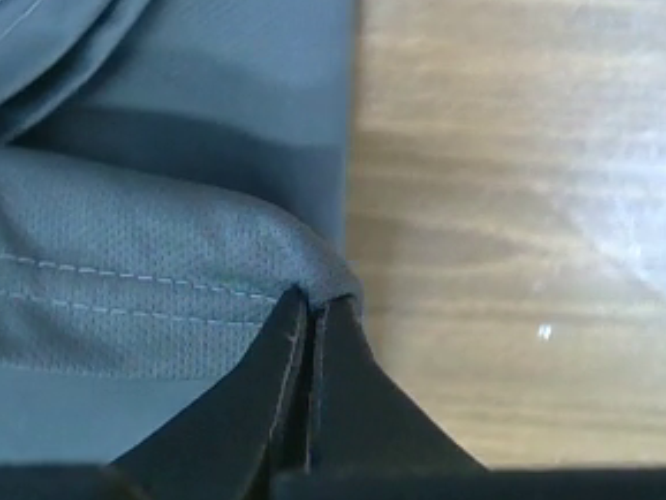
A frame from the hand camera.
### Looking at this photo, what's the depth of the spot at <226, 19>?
about 6.7 inches

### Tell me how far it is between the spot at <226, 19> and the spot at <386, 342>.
about 3.0 inches

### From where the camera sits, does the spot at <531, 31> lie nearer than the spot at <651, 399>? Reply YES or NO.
YES

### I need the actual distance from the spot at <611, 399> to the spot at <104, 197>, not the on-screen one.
about 4.6 inches

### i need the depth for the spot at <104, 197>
about 6.4 inches

